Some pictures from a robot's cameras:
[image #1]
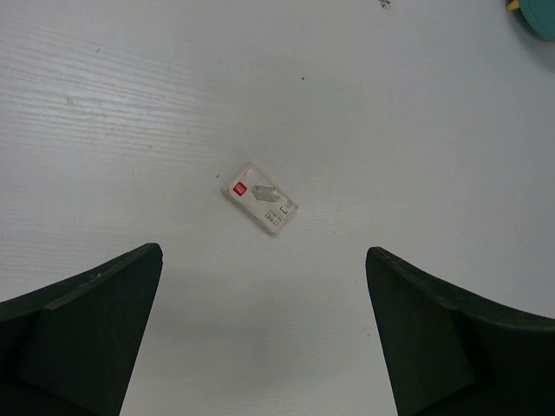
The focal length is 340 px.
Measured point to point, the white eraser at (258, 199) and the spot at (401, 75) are 188 millimetres apart.
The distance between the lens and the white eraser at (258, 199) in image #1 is 260 millimetres.
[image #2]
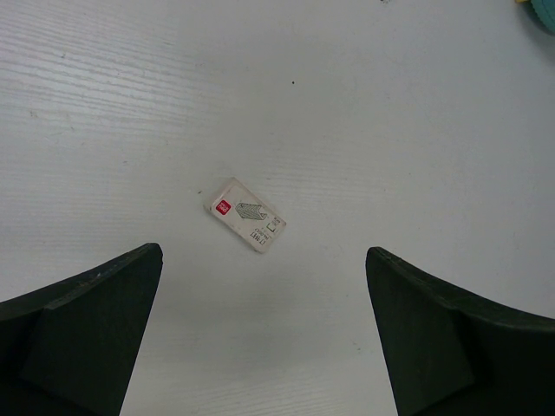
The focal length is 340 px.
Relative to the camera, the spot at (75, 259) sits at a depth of 221 millimetres.
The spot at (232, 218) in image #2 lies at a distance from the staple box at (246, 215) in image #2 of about 11 millimetres.
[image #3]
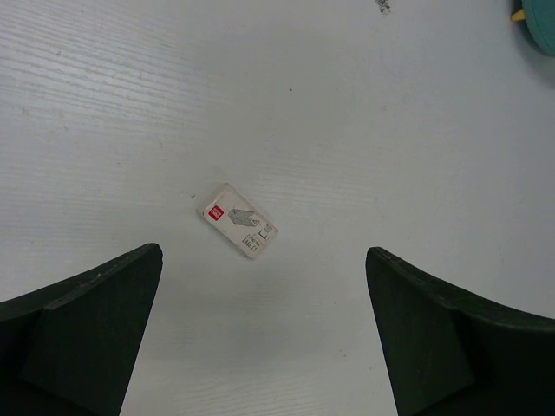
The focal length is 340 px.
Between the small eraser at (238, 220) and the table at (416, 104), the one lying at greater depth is the table.
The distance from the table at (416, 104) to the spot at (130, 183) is 256 millimetres.
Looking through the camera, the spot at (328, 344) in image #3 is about 303 millimetres away.
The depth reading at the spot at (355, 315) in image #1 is 309 millimetres.
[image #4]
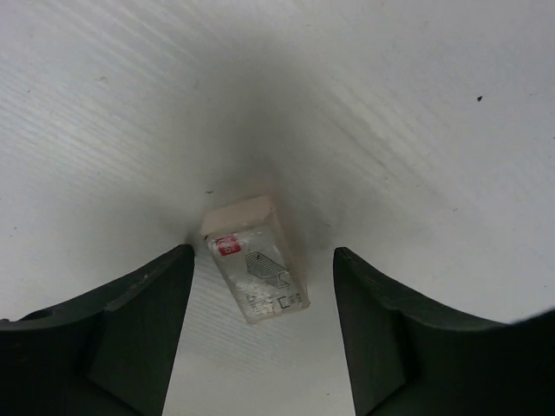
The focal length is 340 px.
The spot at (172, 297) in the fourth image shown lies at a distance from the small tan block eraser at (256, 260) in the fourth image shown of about 36 millimetres.
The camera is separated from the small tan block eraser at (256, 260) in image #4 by 137 millimetres.
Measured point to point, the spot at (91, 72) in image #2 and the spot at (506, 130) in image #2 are 381 millimetres apart.
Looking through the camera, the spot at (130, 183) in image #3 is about 228 millimetres away.
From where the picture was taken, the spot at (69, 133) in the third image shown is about 211 millimetres away.
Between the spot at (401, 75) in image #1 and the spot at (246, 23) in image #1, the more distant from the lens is the spot at (401, 75) in image #1.
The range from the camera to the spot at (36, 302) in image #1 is 83 millimetres.
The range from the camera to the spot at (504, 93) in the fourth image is 129 millimetres.
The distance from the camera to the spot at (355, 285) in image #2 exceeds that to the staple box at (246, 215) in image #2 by 55 millimetres.
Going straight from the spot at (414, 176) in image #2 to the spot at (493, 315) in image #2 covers 257 millimetres.
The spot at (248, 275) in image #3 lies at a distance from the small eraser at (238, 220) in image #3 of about 49 millimetres.
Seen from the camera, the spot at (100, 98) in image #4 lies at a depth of 115 millimetres.
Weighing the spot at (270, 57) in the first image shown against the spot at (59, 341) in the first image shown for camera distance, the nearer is the spot at (59, 341) in the first image shown.
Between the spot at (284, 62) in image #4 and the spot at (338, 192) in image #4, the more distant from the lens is the spot at (338, 192) in image #4.
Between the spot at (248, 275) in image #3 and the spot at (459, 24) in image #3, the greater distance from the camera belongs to the spot at (459, 24) in image #3.
